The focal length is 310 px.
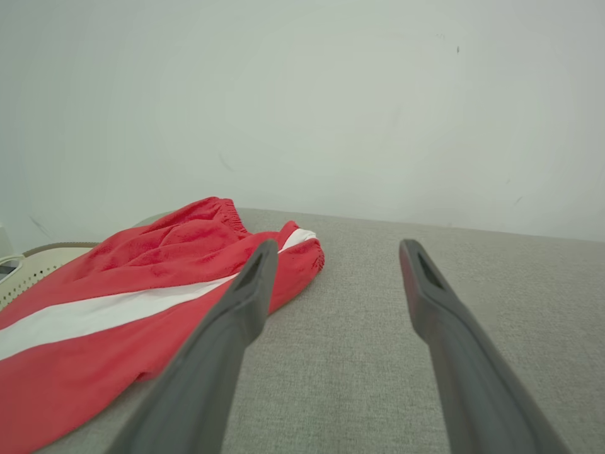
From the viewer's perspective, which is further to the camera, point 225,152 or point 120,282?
point 225,152

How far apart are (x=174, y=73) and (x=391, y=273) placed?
1.621ft

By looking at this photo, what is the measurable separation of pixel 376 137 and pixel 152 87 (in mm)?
399

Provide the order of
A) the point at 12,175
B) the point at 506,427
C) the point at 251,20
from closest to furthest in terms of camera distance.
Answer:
the point at 506,427, the point at 251,20, the point at 12,175

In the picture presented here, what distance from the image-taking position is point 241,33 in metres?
0.489

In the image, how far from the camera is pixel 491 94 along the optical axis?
0.465 meters

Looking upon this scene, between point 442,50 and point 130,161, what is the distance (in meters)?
0.591

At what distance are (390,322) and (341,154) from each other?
1.217 feet

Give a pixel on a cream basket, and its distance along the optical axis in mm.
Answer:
(13,277), 649 mm

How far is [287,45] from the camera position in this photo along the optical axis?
48.6 centimetres

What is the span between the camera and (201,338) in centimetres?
7.3

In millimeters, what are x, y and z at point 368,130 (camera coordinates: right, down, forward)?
(113, -168, 521)

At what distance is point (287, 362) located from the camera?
0.210m

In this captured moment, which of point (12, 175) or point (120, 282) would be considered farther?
point (12, 175)

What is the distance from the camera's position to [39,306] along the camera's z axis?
9.52 inches

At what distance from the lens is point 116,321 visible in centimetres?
22.9

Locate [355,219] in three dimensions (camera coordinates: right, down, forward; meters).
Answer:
(0.073, -0.010, 0.424)

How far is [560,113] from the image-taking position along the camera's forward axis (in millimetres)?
459
